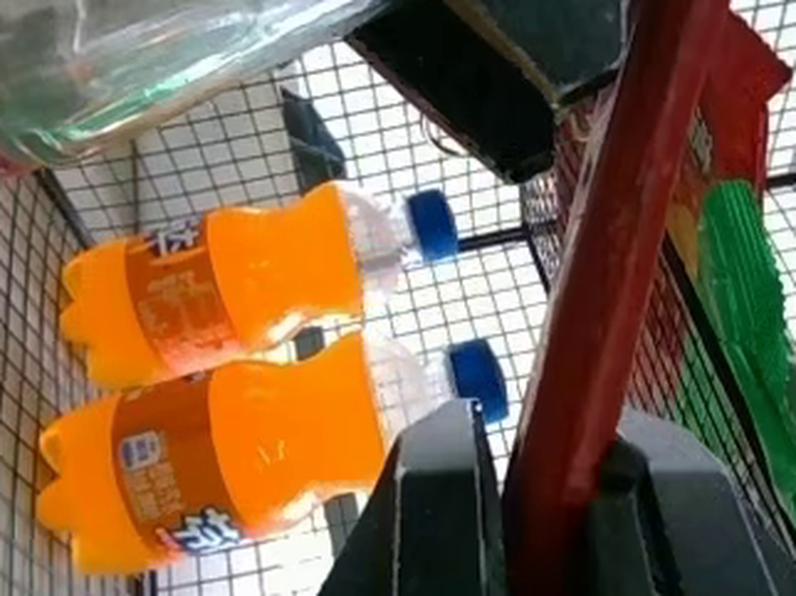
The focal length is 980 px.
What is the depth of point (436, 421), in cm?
9.1
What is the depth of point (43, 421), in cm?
34.8
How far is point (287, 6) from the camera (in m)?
0.09
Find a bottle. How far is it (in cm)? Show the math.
Pixel: (203, 293)
Edge pixels: (65, 333), (454, 218)
Apparent size = sqrt((454 - 65)^2 + (333 - 218)^2) = 406 px
Real size ≈ 16.4 cm
Depth = focal length * real size / apparent size = 980 * 16.4 / 406 = 39.6 cm
